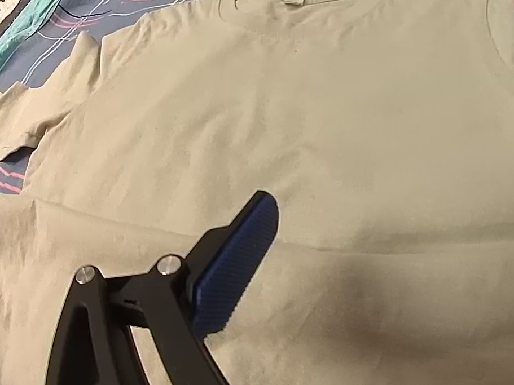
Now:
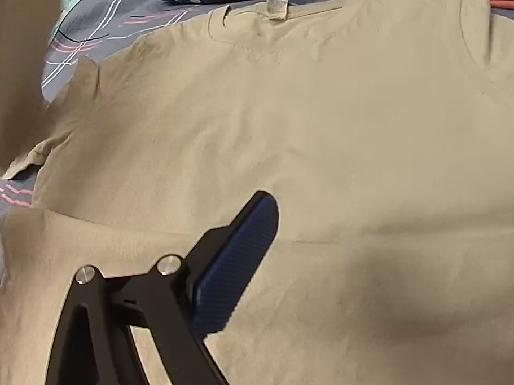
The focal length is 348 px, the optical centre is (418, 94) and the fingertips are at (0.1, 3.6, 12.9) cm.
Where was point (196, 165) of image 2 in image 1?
[204, 157]
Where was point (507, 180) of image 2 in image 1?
out of view
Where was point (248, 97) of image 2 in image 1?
[261, 85]
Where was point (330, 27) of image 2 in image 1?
[351, 16]
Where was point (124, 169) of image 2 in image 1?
[124, 157]
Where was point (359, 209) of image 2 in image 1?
[376, 211]
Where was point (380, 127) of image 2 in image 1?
[406, 125]
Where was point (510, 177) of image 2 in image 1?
out of view
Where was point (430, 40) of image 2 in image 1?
[456, 36]
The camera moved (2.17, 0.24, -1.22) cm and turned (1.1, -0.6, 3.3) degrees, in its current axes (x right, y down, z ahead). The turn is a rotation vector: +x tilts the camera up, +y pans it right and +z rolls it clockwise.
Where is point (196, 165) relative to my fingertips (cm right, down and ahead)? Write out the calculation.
In image 1: (204, 157)
Lens distortion: too large to triangulate
Estimated depth ≈ 19.9 cm
Right of the camera ≈ -15.2 cm
Down from the camera ≈ 4.9 cm
From the fingertips = (right, down, depth) - fingertips = (-15.2, 4.9, 19.9) - (0.1, 3.6, 12.9) = (-15.3, 1.3, 7.0) cm
Between the fingers? no
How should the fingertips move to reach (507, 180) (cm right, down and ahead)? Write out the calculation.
In image 1: out of view, so can't triangulate
Estimated depth ≈ 18.8 cm
Right of the camera ≈ 5.0 cm
Down from the camera ≈ 4.9 cm
From the fingertips = (right, down, depth) - fingertips = (5.0, 4.9, 18.8) - (0.1, 3.6, 12.9) = (4.9, 1.3, 5.9) cm
Between the fingers? no
